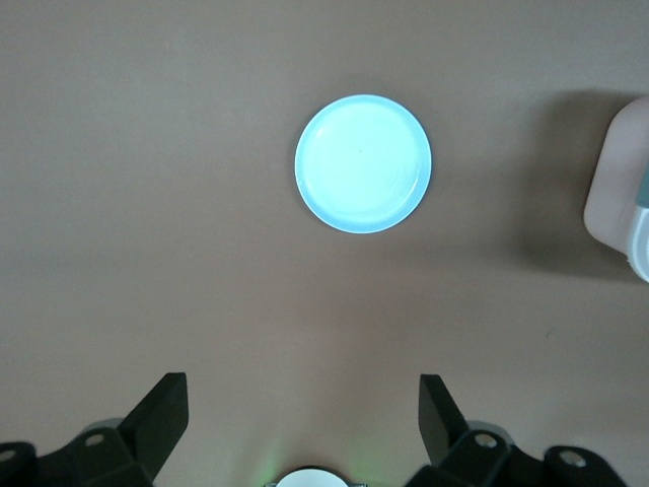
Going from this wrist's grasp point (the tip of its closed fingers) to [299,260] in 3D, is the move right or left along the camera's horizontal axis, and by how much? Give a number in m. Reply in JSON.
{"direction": "left", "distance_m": 0.032}

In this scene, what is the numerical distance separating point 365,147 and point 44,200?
486 mm

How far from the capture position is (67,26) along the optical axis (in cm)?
52.1

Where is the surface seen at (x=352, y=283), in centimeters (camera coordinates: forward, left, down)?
(60.4, -3.8, 5.5)

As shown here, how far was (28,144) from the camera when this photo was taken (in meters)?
0.565

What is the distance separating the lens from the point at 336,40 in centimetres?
51.2

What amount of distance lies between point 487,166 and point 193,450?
0.687 metres

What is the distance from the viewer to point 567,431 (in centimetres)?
66.3

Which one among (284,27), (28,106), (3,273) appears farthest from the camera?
(3,273)

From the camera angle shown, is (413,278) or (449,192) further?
(413,278)

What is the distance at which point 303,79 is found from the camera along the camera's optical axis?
0.526 metres

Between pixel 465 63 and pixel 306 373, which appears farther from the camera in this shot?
pixel 306 373

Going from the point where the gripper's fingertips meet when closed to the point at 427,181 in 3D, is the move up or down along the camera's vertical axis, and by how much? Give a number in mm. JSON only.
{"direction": "up", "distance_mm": 154}

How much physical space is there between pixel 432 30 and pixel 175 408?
0.532 metres

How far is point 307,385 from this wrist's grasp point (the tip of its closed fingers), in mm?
520

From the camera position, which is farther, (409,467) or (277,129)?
(409,467)

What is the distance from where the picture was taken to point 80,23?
0.519 m

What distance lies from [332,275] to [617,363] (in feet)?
1.574

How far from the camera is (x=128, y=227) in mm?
593

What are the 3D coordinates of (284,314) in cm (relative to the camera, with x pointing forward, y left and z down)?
(62.2, 6.8, 10.4)

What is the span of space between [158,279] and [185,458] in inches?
13.61

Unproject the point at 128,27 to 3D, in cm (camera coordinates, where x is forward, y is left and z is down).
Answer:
(51.8, 26.5, -29.2)

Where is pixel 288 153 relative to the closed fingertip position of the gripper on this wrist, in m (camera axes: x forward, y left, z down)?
(0.390, 0.045, -0.195)

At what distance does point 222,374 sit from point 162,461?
22.14 inches

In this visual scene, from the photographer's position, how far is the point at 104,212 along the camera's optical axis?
588mm

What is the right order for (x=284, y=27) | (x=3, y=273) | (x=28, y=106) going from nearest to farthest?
(x=284, y=27) < (x=28, y=106) < (x=3, y=273)

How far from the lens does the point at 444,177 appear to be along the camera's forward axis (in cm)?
55.5
